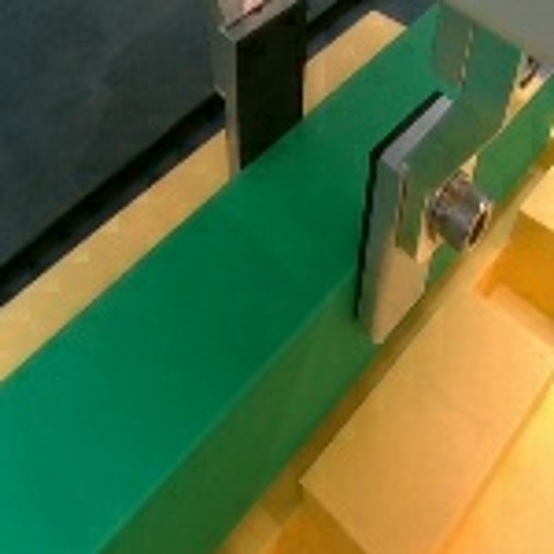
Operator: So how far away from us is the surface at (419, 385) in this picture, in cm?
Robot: roughly 15.3 cm
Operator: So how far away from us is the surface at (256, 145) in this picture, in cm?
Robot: roughly 14.8 cm
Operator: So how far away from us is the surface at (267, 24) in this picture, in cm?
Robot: roughly 13.3 cm
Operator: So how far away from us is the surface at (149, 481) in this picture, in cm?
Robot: roughly 10.1 cm
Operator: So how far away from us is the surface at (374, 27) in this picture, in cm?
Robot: roughly 25.1 cm
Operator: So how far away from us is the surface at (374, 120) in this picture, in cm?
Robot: roughly 15.8 cm
